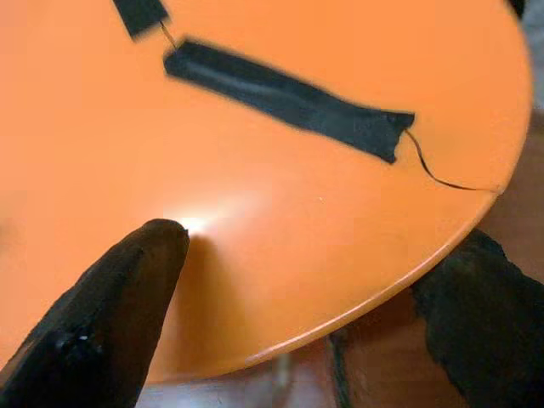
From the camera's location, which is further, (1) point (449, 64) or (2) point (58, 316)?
(1) point (449, 64)

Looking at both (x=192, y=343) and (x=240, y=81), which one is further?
(x=240, y=81)

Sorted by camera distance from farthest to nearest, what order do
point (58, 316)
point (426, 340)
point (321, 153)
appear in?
1. point (321, 153)
2. point (426, 340)
3. point (58, 316)

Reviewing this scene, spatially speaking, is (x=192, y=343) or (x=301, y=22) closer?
(x=192, y=343)

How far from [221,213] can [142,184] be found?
34 mm

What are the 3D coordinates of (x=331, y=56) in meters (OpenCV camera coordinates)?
(0.020, -0.049, 0.115)

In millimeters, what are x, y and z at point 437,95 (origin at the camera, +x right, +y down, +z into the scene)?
(48, -30, 98)

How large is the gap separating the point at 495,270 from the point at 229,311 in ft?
0.21

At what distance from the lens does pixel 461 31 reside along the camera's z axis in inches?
4.05

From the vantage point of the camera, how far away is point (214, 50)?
5.18 inches

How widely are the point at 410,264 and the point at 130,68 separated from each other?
0.13m

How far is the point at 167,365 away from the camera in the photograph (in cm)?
9.2

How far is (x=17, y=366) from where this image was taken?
5.3 cm

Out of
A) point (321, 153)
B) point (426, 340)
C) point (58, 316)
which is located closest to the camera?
point (58, 316)

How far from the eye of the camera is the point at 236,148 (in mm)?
116

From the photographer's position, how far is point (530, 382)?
60 mm

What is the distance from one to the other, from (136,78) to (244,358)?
0.371 feet

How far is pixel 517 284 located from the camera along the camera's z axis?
0.221ft

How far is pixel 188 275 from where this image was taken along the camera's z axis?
0.338 ft

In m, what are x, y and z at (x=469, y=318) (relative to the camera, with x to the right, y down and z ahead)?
(0.043, 0.025, 0.073)

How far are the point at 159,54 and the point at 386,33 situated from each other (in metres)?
0.09

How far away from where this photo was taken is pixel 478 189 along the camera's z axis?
84mm

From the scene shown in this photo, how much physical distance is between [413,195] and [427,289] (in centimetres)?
2.4
